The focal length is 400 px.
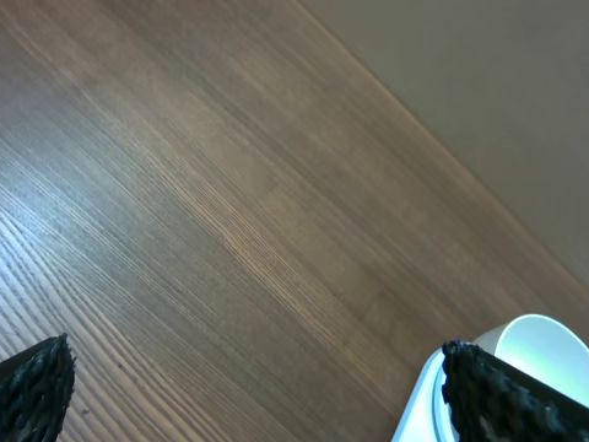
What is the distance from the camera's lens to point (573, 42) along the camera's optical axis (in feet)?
1.517

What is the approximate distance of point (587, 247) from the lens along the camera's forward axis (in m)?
0.597

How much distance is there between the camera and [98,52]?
402 mm

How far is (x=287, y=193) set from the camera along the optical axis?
1.449 feet

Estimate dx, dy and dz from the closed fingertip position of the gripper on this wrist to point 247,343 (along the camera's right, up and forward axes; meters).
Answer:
(-0.035, -0.075, 0.258)

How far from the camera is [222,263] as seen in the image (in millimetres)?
372

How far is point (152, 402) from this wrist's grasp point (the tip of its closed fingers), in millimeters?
252

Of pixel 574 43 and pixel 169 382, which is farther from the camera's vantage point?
pixel 574 43

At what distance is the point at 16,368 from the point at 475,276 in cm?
53.9

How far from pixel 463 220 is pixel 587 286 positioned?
24.7 cm

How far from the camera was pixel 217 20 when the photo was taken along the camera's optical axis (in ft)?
1.651

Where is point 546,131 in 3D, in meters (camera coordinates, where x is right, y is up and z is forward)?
(0.324, 0.115, 0.533)

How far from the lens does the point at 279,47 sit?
53.5cm

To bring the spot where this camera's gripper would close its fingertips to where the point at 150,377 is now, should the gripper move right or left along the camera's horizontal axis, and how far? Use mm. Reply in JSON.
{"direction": "left", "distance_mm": 106}

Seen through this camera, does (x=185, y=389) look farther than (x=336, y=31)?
No

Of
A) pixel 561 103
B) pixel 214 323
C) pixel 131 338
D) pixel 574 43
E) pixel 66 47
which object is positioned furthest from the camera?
pixel 561 103

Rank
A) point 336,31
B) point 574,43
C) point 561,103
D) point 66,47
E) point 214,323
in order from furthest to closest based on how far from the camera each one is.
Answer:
point 336,31, point 561,103, point 574,43, point 66,47, point 214,323

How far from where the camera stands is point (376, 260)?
1.509ft

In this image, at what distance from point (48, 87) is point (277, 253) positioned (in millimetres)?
273

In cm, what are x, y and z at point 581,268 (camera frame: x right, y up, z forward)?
(42.7, -7.1, 62.2)

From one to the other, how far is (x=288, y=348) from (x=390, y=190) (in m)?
0.252

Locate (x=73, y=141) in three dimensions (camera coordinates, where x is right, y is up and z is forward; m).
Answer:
(-0.204, 0.073, 0.351)

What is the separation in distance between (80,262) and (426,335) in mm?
361

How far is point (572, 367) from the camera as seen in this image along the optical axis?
0.408m

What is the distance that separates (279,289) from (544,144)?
16.18 inches

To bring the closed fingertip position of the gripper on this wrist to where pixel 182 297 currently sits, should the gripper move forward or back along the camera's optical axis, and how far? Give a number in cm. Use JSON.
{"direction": "forward", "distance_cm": 24.7}

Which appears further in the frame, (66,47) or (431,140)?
(431,140)
